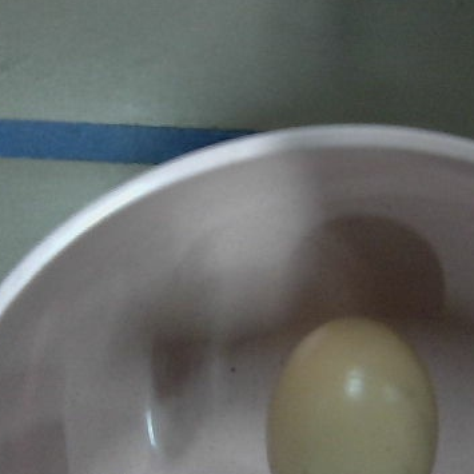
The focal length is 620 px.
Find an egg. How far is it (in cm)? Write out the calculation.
Position in the image: (351, 430)
Endpoints: (267, 433), (437, 433)
Size in the image = 437 − 267 = 170 px
Actual size ≈ 4.1 cm
Depth = focal length × actual size / size in the image = 620 × 4.1 / 170 = 15.0 cm
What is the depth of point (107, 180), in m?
0.163
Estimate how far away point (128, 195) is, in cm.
10.1
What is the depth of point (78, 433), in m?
0.153
